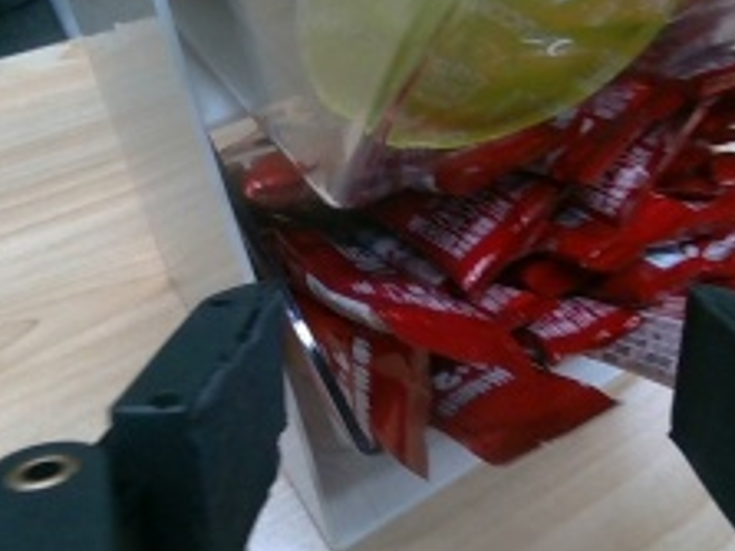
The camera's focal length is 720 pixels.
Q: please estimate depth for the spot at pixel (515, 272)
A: 14.2 centimetres, roughly.
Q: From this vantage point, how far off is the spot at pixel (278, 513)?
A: I'd estimate 21.1 centimetres.
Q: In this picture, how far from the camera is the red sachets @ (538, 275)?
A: It's roughly 14.2 centimetres from the lens.
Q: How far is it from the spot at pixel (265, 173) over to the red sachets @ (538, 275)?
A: About 5.7 centimetres, straight-line.
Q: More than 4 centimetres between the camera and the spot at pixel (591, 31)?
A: Yes
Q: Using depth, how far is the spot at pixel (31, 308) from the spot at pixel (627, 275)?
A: That's roughly 21.2 centimetres.
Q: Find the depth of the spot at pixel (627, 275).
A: Around 14.4 centimetres.
